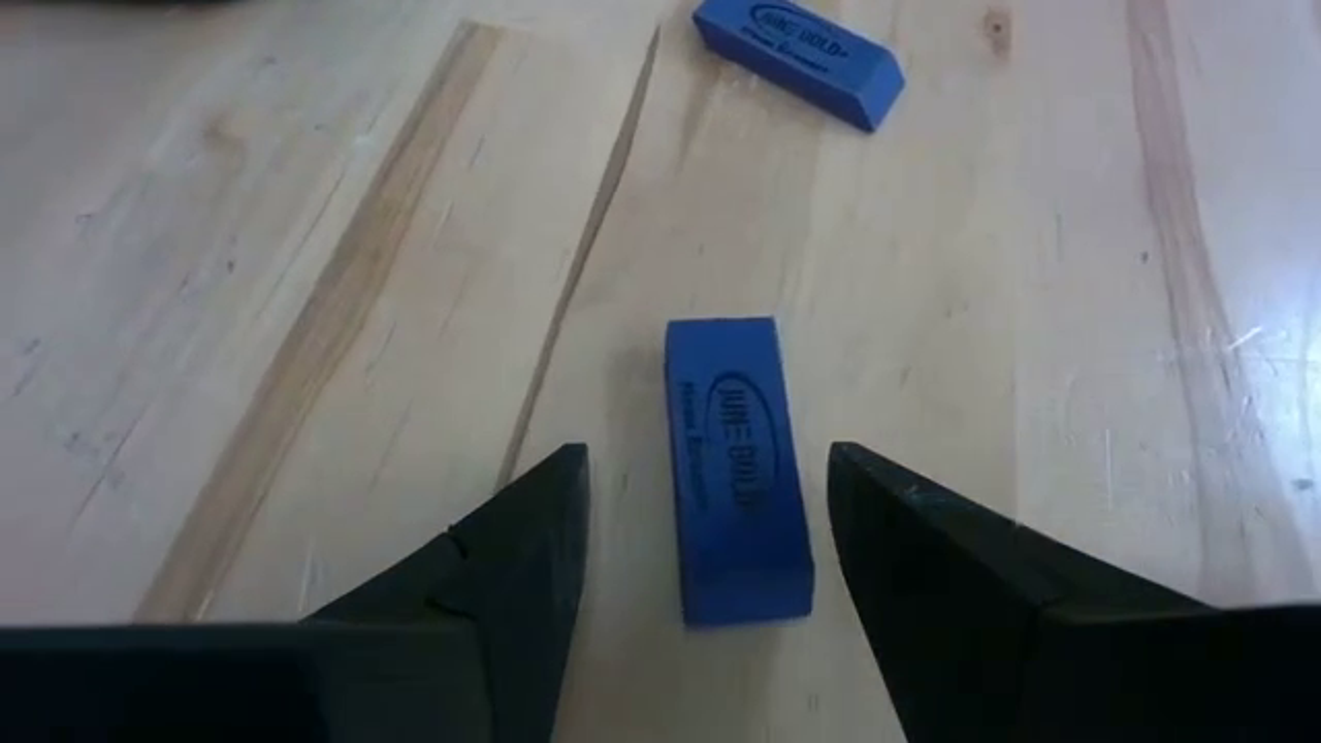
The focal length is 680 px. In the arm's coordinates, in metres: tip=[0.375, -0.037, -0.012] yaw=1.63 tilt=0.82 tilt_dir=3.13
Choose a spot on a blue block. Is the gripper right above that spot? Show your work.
Blue block: pixel (737, 465)
Spot straight below the gripper: (720, 481)
Gap right in the image ≈ 0.002 m
Gap up in the image ≈ 0.002 m
Image right, in the arm's axes = (cos(yaw), sin(yaw)) = (cos(1.63), sin(1.63)) = (-0.059, 0.998)
Image up, in the arm's axes = (-sin(yaw), cos(yaw)) = (-0.998, -0.059)
Move = gap right * image right + gap up * image up = 0.002 * (-0.059, 0.998) + 0.002 * (-0.998, -0.059) = (-0.002, 0.002) m
Goal = tip + move = (0.375, -0.037) + (-0.002, 0.002) = (0.373, -0.035) m
Distance to move = sqrt((-0.002)^2 + 0.002^2) = 0.003 m
Lined up (within 0.02 m)? 0.003 < 0.02, so yes
